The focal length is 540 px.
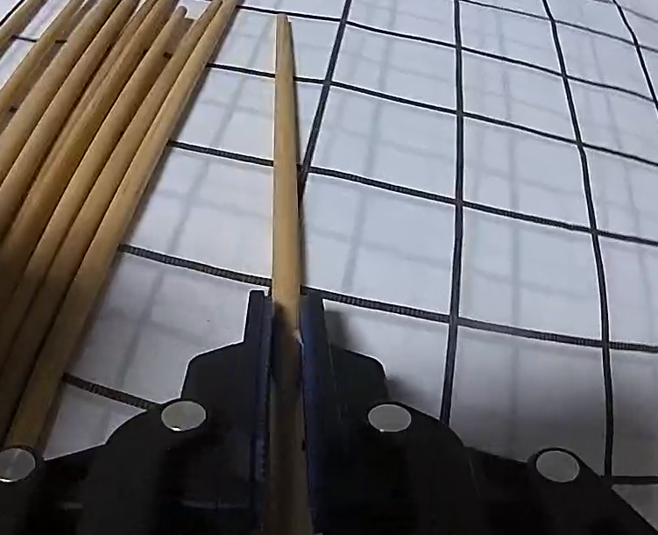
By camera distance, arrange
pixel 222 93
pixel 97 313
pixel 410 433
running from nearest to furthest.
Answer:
pixel 410 433, pixel 97 313, pixel 222 93

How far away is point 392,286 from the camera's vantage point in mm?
141

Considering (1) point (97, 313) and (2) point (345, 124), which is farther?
(2) point (345, 124)

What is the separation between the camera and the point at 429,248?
148 millimetres

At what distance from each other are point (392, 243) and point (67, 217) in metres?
0.09

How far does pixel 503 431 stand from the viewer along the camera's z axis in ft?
0.41

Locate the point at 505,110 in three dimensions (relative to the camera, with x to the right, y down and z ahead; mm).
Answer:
(64, -54, 180)

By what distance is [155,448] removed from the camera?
7.2cm

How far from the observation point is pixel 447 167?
0.536 feet

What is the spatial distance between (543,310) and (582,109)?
0.09 m

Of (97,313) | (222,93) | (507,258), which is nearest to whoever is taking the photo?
(97,313)

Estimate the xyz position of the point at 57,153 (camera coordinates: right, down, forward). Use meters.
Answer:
(-0.083, -0.033, 0.146)

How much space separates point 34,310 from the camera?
0.12 meters

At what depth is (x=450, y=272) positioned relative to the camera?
0.14 m

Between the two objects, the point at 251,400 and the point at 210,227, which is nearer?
the point at 251,400

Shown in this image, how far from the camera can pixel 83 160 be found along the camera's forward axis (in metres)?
0.14

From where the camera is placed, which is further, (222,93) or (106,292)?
(222,93)

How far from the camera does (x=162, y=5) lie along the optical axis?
0.602 ft

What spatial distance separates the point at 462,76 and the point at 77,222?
0.466 ft

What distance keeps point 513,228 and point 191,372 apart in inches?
4.10

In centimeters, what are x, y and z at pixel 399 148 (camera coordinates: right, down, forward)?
(2.2, -3.7, 16.5)

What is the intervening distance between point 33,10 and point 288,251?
160 mm

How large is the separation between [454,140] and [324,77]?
0.05 metres
